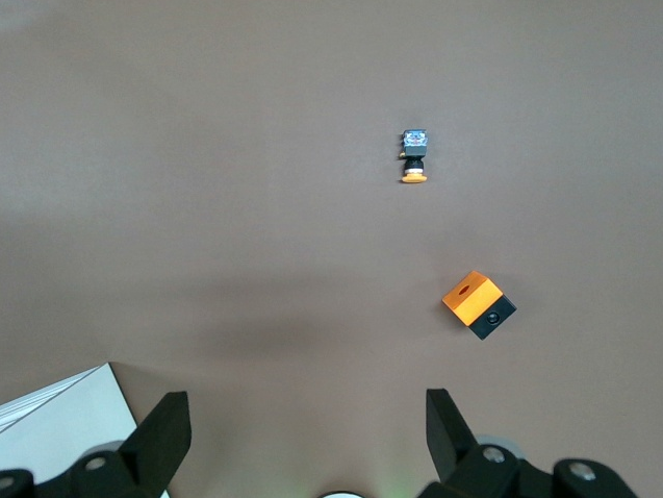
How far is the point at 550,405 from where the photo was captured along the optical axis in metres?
0.686

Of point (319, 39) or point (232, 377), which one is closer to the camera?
point (319, 39)

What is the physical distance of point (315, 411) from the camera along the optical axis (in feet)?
2.306

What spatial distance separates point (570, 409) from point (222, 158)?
73.0cm

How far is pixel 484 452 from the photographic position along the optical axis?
10.5cm

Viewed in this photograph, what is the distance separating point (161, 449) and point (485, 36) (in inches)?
27.38

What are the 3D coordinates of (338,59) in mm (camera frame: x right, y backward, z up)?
(11, -632, 298)

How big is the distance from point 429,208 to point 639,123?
1.159ft

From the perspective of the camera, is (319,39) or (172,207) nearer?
(319,39)

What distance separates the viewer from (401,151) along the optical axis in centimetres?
64.5

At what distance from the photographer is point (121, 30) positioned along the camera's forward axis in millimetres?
640

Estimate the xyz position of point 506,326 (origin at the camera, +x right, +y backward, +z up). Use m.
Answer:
(0.294, -0.672, -0.131)

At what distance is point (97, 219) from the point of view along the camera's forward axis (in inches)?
26.68

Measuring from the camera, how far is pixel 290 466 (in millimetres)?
717

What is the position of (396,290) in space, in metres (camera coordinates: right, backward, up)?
(0.108, -0.672, -0.069)

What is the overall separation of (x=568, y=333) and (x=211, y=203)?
0.636m

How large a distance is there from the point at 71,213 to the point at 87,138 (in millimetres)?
129

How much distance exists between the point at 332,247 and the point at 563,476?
579 mm

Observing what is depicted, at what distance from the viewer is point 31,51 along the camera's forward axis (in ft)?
2.131

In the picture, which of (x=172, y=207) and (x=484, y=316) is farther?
(x=172, y=207)

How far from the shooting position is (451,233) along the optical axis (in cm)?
65.8
